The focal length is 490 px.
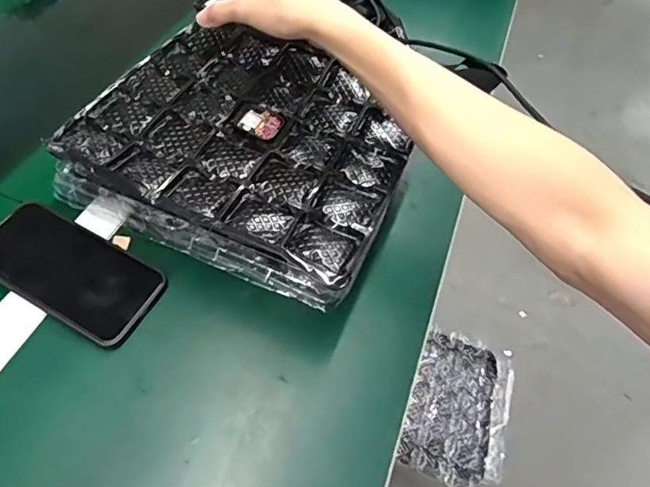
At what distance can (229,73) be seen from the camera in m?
0.494

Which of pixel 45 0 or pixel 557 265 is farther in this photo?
pixel 45 0

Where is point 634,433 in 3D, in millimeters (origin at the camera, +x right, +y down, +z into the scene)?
(653, 400, 1128)

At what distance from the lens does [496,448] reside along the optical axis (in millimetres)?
1054

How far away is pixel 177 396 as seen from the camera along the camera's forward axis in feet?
1.212

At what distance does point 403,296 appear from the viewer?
0.459m

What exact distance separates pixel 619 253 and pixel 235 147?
0.305 meters

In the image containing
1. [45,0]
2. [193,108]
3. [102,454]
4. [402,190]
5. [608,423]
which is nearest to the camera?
[102,454]

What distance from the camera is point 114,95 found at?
450 mm

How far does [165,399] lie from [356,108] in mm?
318

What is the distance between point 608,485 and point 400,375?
94.8 centimetres

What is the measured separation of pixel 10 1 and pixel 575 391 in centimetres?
140.9

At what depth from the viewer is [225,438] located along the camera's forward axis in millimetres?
363

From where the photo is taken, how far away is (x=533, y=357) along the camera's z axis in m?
1.247

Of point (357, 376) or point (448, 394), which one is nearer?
point (357, 376)

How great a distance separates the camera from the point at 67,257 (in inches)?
16.27

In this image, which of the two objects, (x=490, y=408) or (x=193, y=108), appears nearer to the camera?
(x=193, y=108)

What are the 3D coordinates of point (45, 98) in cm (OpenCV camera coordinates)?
(-78.6, -40.7, 128.4)

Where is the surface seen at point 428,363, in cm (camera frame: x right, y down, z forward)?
(21.6, 25.4, 107.9)

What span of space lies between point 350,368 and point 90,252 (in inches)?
9.77

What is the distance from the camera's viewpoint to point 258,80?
49.3cm

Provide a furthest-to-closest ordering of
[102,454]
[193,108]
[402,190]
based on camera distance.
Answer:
1. [402,190]
2. [193,108]
3. [102,454]

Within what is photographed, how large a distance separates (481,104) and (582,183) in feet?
0.306
